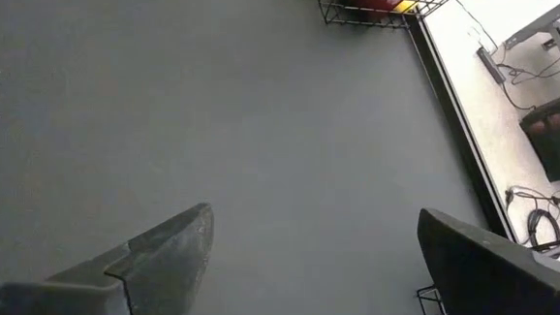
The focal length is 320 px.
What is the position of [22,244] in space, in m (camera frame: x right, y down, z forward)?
(-0.185, 0.063, 0.230)

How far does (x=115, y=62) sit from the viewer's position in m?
0.302

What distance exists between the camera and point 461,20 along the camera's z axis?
2.265m

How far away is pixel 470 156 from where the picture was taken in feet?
1.415

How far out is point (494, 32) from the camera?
7.869 feet

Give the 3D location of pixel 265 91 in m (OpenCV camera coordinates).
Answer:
(-0.015, -0.073, 0.354)

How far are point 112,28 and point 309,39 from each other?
0.223 meters

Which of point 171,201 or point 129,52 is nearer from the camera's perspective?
point 171,201

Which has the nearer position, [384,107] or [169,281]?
[169,281]

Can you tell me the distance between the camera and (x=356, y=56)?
0.428m

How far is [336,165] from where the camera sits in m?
0.355

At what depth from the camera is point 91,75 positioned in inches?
11.40

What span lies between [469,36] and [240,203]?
8.411ft

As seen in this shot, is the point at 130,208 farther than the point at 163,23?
No

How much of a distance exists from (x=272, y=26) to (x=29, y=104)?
0.857ft

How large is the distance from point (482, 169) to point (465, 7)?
2.532 metres

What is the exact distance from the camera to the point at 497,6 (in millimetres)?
2568

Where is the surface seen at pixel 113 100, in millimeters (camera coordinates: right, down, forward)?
(-149, -51, 289)

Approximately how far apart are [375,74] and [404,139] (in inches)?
3.87

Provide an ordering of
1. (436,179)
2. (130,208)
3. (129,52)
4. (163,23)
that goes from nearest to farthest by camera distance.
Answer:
(130,208) → (129,52) → (163,23) → (436,179)

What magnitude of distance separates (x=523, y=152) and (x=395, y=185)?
2.174 metres

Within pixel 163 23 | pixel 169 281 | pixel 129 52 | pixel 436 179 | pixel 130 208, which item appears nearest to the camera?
pixel 169 281

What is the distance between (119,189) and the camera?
0.266m
